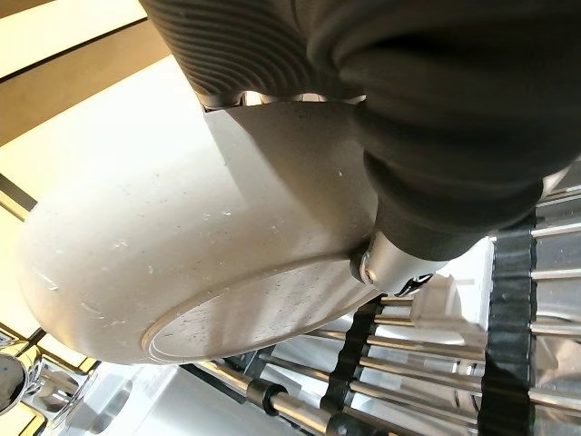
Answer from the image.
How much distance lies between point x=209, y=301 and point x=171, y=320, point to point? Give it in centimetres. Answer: They're about 1.6 centimetres apart.
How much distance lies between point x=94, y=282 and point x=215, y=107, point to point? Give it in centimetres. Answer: They're about 7.2 centimetres apart.
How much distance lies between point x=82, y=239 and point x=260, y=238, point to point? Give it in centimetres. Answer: They're about 5.6 centimetres apart.
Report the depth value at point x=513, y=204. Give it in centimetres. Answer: Estimated at 6.2 centimetres.
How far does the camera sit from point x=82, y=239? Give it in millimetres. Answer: That's 90 millimetres.
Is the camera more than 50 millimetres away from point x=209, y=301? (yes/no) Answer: yes
